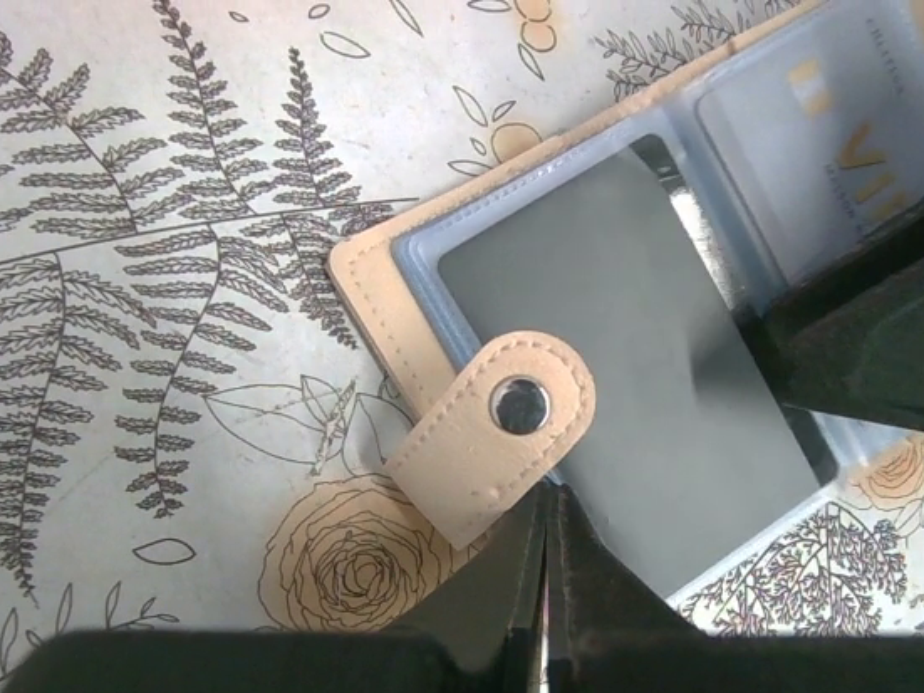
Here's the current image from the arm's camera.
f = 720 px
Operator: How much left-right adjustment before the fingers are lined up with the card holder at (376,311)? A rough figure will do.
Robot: Left 3 centimetres.
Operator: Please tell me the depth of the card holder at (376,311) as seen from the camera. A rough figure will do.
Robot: 14 centimetres.
